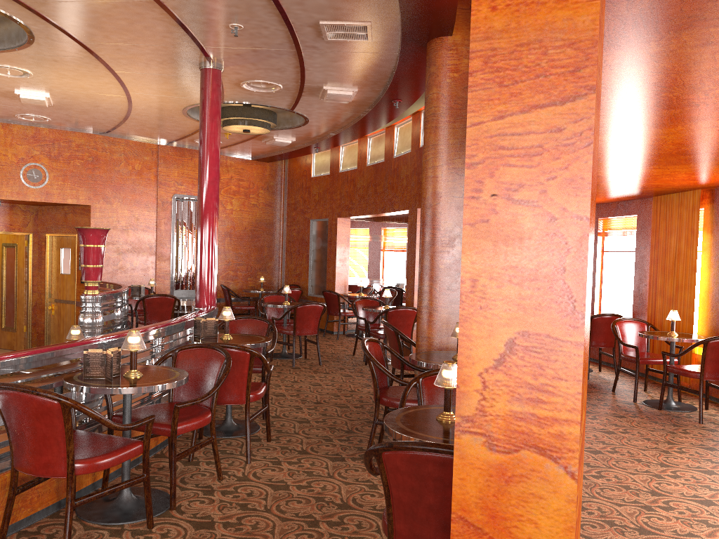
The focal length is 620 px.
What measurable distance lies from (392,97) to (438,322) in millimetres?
3017

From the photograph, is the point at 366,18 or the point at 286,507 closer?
the point at 286,507

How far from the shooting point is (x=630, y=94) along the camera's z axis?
3063mm

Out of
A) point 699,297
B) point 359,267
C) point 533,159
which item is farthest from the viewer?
point 359,267

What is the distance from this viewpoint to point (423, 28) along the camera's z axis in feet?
15.5

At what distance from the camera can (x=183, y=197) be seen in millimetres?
10736

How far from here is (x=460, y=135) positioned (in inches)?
193

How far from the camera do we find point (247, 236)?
11.9 metres

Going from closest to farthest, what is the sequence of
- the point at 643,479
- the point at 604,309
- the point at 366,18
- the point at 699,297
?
the point at 643,479
the point at 366,18
the point at 699,297
the point at 604,309

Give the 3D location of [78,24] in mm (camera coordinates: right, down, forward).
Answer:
(-2276, -2056, 5052)

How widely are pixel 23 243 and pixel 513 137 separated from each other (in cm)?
1082

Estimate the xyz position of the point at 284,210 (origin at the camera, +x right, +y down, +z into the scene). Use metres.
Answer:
(-1.49, -1.34, 12.41)

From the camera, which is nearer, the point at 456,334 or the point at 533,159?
the point at 533,159

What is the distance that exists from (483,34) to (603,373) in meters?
7.47

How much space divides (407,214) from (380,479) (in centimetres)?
834

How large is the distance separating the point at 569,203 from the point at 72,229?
10002 mm

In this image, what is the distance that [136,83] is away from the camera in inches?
268

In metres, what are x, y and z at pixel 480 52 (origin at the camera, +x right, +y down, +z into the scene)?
(0.27, -0.49, 1.36)

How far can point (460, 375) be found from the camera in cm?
140

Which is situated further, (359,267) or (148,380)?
(359,267)

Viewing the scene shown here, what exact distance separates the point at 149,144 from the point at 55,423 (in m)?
8.47

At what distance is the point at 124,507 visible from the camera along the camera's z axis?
3.34 m

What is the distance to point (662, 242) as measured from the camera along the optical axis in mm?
7443
